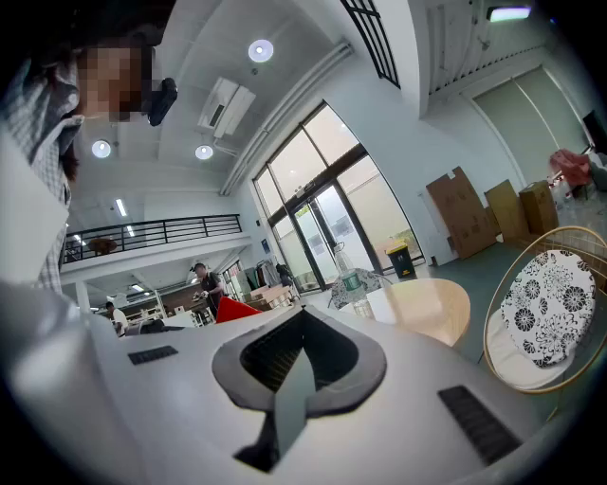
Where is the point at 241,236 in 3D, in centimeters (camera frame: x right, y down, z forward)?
(-217.8, -6.4, 484.8)

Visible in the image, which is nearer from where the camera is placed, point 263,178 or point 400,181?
point 400,181

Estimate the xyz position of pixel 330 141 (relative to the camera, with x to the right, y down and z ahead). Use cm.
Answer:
(64.5, -226.2, 295.6)

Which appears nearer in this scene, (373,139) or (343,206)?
(373,139)

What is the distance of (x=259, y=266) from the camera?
4.223 m

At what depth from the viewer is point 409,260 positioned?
2043 mm

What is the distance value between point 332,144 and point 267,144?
6.538ft

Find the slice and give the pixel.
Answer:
(234,309)

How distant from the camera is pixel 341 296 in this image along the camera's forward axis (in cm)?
103.7

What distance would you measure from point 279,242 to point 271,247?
345 mm

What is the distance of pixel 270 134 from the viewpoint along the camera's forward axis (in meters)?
3.527

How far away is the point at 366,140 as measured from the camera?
222.0 centimetres

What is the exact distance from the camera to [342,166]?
2866 millimetres

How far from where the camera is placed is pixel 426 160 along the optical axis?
5.550ft

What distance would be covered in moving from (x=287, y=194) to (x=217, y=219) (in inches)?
108.17

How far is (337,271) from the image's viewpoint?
3.431 m

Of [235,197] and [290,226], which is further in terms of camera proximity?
[235,197]

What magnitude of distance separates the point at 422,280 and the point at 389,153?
2.430m
